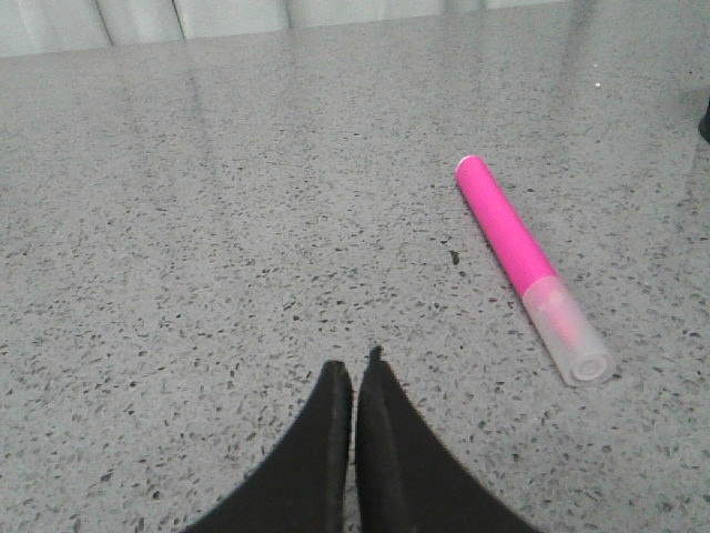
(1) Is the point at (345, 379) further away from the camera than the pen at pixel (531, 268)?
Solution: Nope
